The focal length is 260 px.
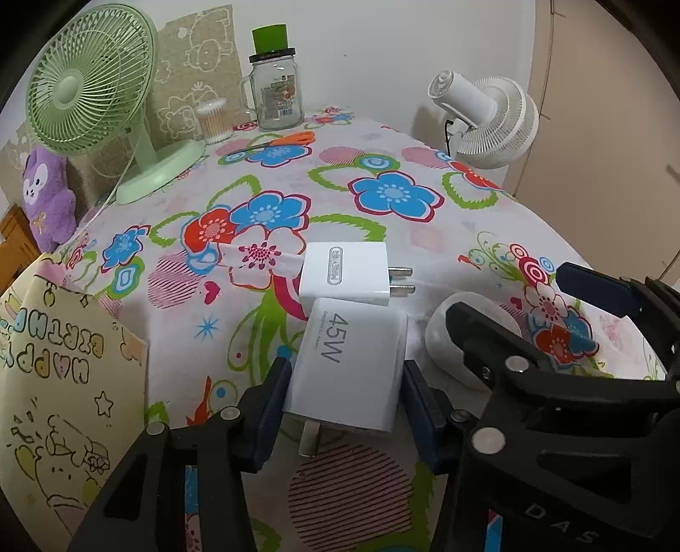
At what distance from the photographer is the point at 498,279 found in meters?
0.158

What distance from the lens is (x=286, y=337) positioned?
141mm

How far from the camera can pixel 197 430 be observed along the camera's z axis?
0.064 metres

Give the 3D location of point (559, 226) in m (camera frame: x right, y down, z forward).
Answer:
(0.948, -0.305, 0.818)

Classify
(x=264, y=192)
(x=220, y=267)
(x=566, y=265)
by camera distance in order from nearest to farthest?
(x=566, y=265) < (x=220, y=267) < (x=264, y=192)

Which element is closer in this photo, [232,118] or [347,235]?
[347,235]

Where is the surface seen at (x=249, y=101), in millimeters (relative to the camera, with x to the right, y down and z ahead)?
(-187, -390, 389)

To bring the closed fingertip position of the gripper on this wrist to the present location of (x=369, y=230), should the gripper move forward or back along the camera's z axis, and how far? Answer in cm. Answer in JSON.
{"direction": "forward", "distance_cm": 5.7}

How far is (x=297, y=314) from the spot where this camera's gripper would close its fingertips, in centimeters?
4.1

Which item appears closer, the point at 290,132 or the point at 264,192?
the point at 264,192

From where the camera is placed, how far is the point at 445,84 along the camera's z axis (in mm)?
403

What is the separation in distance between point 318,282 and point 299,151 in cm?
23.5

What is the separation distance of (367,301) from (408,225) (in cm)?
9.4

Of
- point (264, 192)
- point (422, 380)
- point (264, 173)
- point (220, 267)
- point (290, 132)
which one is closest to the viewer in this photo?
point (422, 380)

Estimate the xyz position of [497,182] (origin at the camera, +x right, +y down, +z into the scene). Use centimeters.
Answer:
(72.3, -53.4, 97.8)

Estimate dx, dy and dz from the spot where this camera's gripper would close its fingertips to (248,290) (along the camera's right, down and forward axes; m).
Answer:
(-0.060, -0.039, 0.030)

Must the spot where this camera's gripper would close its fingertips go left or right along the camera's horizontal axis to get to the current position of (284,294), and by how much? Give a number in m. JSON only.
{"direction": "left", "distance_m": 0.036}

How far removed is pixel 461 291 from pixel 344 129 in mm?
311

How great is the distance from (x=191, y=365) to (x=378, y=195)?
19.6 cm

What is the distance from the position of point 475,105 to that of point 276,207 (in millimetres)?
561

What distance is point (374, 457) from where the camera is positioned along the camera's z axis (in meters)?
0.103

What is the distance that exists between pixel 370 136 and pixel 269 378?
33.8 centimetres

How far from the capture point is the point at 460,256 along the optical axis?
17.0 centimetres

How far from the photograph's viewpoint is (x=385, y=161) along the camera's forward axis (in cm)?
25.7

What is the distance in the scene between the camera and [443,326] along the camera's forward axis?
0.406ft

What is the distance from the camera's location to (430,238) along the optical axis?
181 mm

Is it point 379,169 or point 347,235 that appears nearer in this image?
point 347,235
